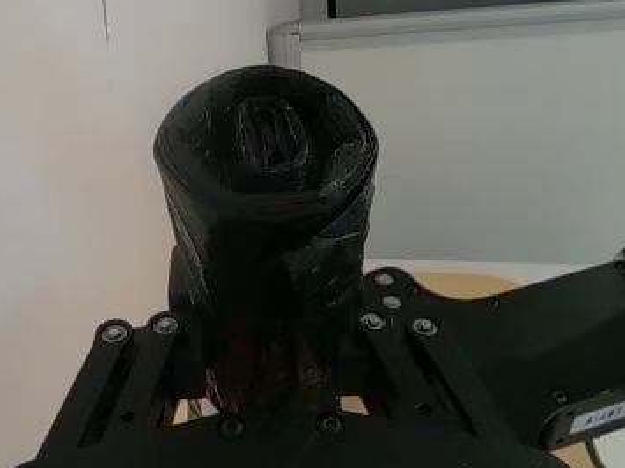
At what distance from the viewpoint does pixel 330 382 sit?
0.511 feet

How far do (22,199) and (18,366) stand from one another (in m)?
0.076

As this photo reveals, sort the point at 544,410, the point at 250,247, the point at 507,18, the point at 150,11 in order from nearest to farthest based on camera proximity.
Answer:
the point at 250,247
the point at 544,410
the point at 150,11
the point at 507,18

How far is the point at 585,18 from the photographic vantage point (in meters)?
0.926

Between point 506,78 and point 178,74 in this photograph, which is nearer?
point 178,74

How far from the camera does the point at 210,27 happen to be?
665 mm

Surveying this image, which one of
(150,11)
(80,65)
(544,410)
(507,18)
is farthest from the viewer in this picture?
(507,18)

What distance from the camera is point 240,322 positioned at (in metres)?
0.145

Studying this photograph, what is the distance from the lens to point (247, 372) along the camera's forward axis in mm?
153

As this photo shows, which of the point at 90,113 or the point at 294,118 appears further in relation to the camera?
the point at 90,113

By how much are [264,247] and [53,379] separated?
250 millimetres

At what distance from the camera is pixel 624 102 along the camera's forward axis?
0.967m

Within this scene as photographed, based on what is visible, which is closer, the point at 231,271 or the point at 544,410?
the point at 231,271

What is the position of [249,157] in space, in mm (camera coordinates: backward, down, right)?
(-133, -15, -12)

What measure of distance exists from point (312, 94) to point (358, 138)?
0.013 m

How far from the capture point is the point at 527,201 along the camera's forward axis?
103.5 cm

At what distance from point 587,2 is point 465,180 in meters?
0.283

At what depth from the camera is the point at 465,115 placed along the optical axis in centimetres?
98.5

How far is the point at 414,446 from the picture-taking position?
11.7cm

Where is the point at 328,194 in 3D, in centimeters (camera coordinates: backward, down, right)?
(-12.7, -0.7, 0.3)

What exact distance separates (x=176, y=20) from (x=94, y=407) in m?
0.458

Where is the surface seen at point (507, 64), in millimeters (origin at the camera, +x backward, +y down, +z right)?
(-954, -231, 263)

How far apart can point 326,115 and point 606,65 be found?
91.9cm
